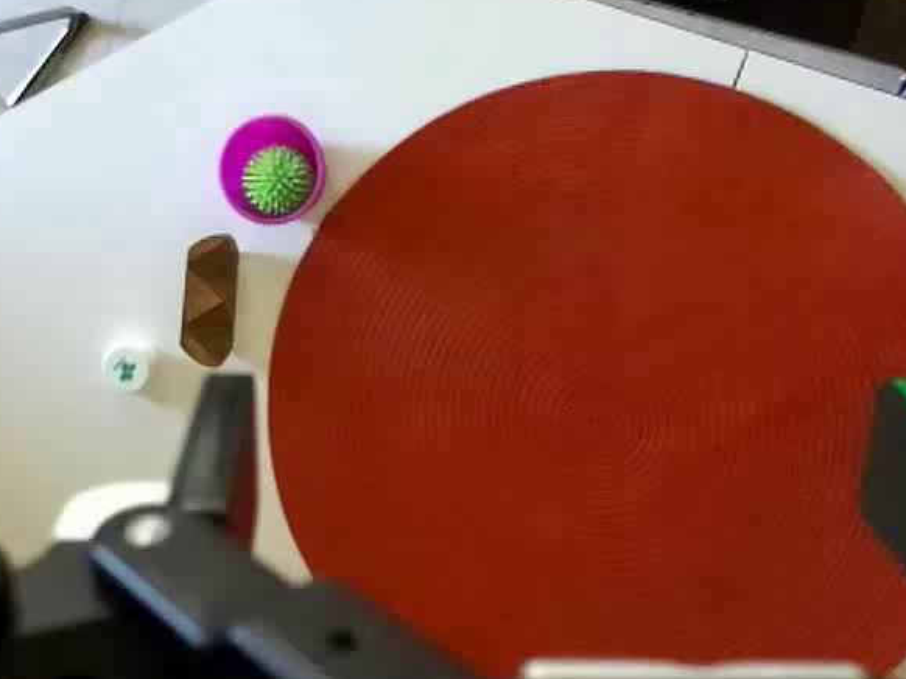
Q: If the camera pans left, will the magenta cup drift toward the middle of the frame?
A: Yes.
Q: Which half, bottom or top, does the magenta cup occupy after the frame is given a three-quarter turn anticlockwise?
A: Top.
